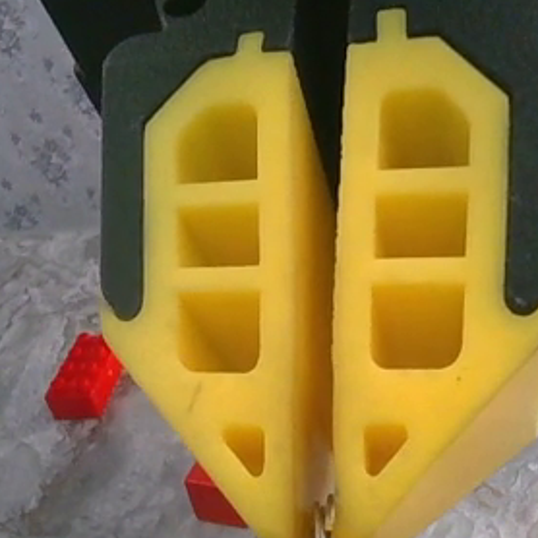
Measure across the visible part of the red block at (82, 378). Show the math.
True size ≈ 3.6 cm
Opposite edges: (61, 368), (111, 393)
Size in the image = √((111 - 61)² + (393 - 368)²) = 56 px
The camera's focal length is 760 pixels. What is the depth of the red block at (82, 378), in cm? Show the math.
Distance = focal length · true size / size in the image = 760 · 3.6 / 56 = 48.9 cm
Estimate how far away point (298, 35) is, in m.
0.099
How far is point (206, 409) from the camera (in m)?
0.091
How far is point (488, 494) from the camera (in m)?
0.379
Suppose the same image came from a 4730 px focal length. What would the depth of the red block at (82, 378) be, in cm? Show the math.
Distance = focal length · true size / size in the image = 4730 · 3.6 / 56 = 304.1 cm
